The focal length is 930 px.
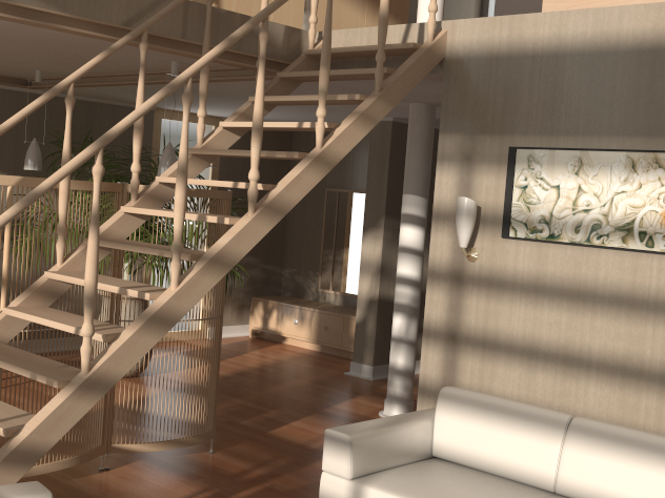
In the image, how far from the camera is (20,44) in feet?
19.6

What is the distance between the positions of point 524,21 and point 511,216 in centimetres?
104

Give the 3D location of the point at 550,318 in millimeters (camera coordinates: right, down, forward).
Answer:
(1125, 360, 4818)

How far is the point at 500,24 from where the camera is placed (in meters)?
5.03

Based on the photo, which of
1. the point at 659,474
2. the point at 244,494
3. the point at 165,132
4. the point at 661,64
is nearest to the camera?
the point at 659,474

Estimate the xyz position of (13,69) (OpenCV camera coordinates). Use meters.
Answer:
(-2.59, -1.45, 7.53)

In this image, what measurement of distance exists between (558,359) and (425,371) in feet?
2.80

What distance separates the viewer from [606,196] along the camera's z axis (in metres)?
4.60

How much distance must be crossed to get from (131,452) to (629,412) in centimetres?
275

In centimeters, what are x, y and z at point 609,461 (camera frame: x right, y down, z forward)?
(121, 93, 409)

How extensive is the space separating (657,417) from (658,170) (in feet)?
3.85

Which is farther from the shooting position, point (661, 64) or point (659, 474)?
point (661, 64)

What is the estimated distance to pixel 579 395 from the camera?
4.71 meters

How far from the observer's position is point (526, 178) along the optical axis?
490 centimetres

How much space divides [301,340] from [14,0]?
20.0 ft

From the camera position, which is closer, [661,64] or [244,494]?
[661,64]

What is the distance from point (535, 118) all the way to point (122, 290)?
2.30 m

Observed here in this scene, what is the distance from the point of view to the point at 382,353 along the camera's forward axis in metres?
8.65

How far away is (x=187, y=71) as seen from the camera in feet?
13.1

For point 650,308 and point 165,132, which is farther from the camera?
point 165,132

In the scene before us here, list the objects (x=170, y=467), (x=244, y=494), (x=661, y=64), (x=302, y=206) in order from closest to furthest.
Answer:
(x=661, y=64), (x=244, y=494), (x=170, y=467), (x=302, y=206)

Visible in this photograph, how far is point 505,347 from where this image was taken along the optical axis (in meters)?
5.00

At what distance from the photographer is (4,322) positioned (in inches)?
176
